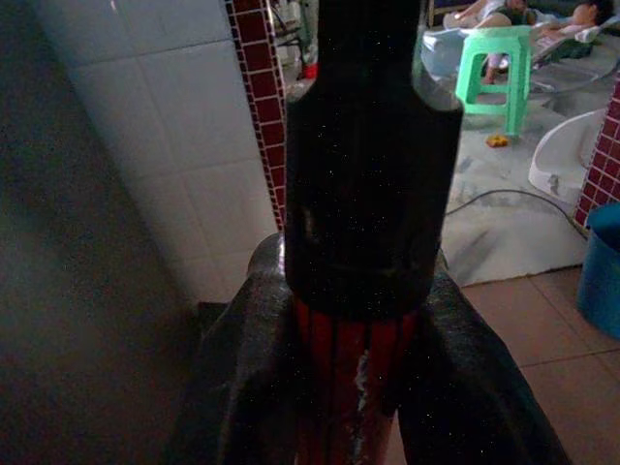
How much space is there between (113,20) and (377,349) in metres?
0.821

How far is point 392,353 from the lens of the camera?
64 millimetres

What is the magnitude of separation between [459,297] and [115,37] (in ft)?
2.702

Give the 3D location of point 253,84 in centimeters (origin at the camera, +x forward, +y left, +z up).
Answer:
(75.8, 11.6, 28.6)

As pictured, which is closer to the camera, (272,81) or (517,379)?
(517,379)

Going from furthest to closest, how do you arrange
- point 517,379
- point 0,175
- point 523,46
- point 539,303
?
point 523,46 → point 539,303 → point 0,175 → point 517,379

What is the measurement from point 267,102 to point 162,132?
0.231 metres

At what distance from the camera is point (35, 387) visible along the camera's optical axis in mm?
474

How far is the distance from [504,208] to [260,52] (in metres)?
1.038

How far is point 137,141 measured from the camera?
2.702ft

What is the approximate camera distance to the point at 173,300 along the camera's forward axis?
919 mm

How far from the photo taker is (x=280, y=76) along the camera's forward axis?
75.3cm

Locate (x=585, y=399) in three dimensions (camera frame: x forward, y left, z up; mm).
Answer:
(831, -574, -351)

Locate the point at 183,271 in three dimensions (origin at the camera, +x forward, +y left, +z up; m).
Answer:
(1.041, 0.343, -0.102)

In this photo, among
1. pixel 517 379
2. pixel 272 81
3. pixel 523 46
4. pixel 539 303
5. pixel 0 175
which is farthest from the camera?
pixel 523 46

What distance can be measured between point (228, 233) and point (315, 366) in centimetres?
93.2

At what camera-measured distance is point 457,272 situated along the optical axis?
1170mm

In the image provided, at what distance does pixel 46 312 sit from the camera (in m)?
0.511

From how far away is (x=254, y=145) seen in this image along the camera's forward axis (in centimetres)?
84.0

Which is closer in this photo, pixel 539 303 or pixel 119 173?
pixel 119 173

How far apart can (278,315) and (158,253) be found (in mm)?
885

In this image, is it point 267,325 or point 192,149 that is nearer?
point 267,325

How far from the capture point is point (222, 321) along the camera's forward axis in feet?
0.217
